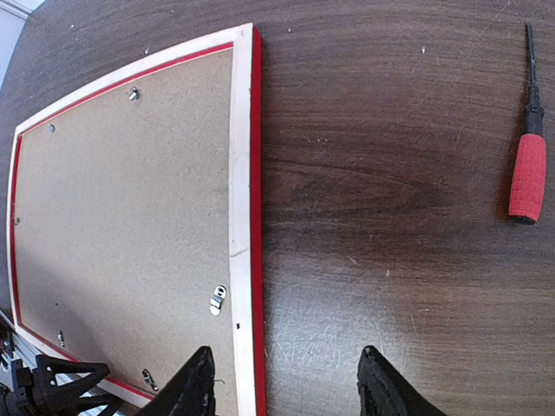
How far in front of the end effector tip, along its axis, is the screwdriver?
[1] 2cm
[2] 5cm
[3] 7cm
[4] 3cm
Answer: [3] 7cm
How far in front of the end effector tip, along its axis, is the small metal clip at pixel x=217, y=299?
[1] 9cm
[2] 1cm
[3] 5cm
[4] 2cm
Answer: [1] 9cm
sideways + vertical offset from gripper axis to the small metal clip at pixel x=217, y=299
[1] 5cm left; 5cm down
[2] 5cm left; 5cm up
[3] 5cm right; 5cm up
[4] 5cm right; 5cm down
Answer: [1] 5cm left; 5cm down
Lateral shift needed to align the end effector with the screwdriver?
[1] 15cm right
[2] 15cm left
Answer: [1] 15cm right
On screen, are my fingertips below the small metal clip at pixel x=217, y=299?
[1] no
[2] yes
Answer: [2] yes
